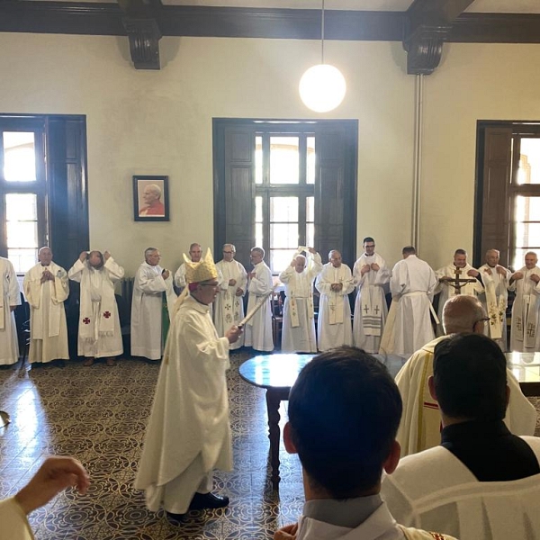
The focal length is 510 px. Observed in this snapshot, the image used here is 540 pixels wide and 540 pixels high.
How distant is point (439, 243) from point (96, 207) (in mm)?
5618

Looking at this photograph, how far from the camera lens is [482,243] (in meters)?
8.57

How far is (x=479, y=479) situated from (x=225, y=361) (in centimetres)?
211

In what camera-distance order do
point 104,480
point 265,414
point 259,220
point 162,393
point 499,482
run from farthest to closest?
point 259,220, point 265,414, point 104,480, point 162,393, point 499,482

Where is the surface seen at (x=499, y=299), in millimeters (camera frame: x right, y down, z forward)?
(3495, 445, 7730)

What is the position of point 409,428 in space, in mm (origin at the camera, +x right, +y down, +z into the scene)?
(691, 789, 2527)

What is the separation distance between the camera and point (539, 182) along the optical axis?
8.61 m

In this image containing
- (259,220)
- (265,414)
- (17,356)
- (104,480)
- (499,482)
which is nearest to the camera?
(499,482)

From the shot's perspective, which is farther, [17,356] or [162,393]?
[17,356]

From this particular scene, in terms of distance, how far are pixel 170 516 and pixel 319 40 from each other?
7.36m

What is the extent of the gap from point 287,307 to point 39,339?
360cm

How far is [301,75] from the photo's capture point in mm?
8156

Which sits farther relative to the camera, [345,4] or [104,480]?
[345,4]

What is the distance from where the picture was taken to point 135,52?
7633mm

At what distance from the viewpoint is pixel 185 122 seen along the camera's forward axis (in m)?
8.10

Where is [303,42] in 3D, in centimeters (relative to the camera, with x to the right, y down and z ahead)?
(54, -364, 815)

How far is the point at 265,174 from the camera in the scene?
8625 mm

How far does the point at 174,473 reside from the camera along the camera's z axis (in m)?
3.07

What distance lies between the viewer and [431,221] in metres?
8.47

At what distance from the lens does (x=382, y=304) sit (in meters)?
7.87

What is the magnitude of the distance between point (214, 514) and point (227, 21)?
7115 mm

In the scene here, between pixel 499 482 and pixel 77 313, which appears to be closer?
pixel 499 482

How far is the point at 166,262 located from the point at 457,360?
7175 mm
